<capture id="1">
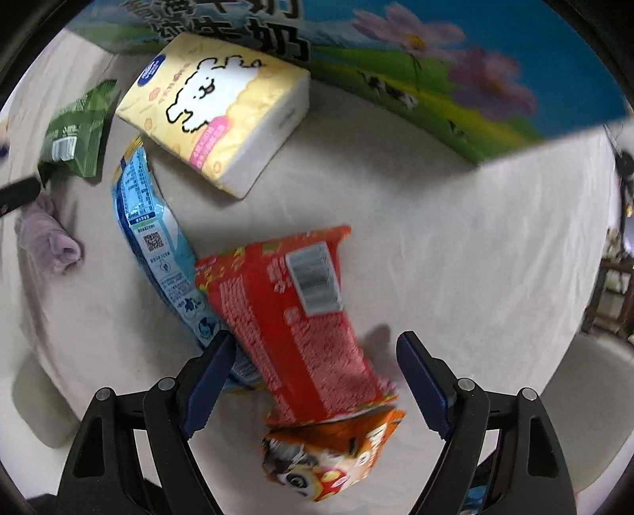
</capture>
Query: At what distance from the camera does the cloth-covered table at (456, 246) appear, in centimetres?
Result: 11.2
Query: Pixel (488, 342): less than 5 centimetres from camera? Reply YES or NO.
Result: NO.
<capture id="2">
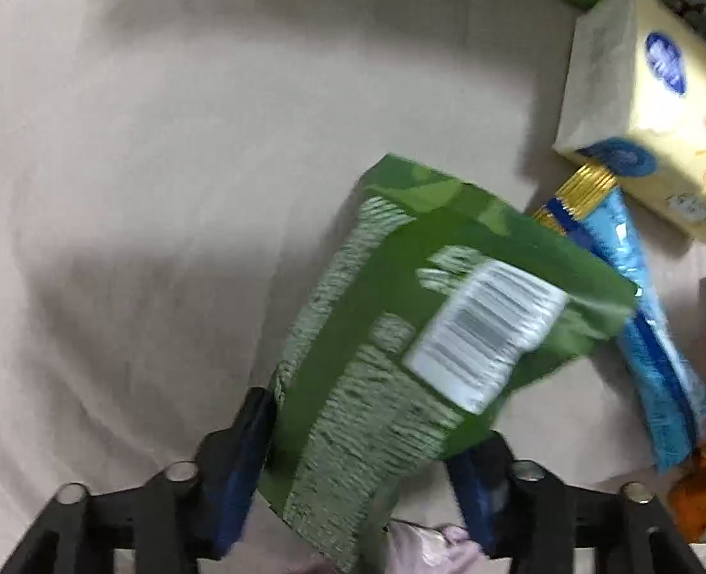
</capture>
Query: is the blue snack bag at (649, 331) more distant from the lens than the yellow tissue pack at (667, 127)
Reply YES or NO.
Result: YES.
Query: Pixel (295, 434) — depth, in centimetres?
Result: 9.5
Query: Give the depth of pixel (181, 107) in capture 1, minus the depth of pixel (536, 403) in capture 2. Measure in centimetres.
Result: -3.6
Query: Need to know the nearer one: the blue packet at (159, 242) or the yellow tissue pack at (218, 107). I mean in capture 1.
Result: yellow tissue pack
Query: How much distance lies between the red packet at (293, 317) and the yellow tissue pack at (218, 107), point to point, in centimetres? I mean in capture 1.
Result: 9.0
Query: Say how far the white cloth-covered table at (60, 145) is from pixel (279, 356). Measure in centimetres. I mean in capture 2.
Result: 9.6
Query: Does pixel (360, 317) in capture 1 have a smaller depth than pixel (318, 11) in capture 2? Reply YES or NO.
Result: NO.
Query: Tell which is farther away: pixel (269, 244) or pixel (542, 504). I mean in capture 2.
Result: pixel (269, 244)
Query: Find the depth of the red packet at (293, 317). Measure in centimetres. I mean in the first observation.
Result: 9.2
